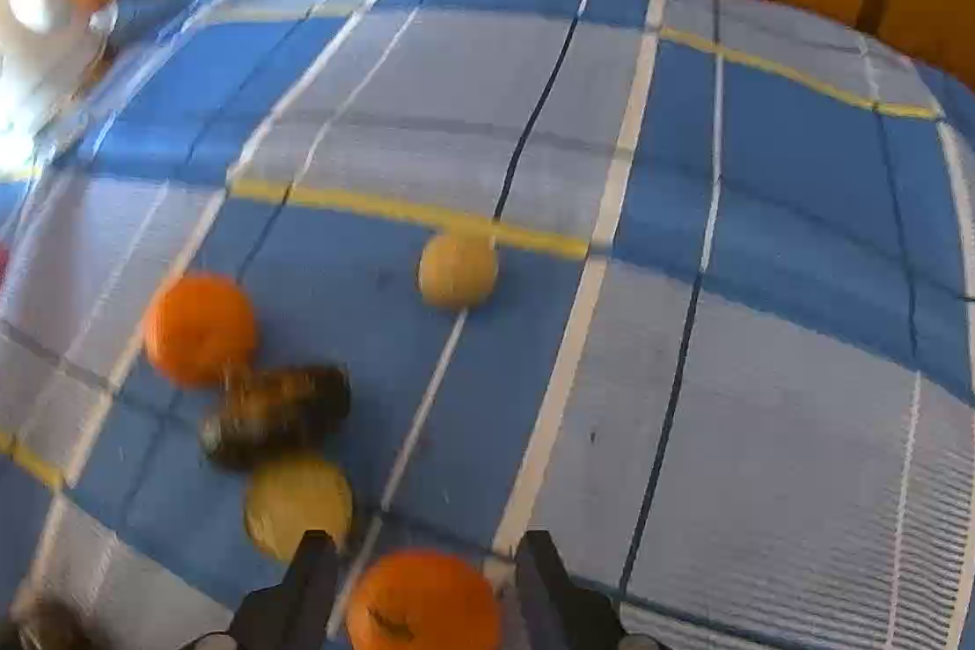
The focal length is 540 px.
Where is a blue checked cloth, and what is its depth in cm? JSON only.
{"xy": [800, 354], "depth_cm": 15.2}
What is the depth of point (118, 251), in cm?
23.5
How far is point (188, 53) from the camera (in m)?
0.293
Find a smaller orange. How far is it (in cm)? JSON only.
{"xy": [199, 323], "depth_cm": 16.9}
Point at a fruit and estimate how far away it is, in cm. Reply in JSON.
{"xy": [458, 267], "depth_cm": 17.3}
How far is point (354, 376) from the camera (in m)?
0.185
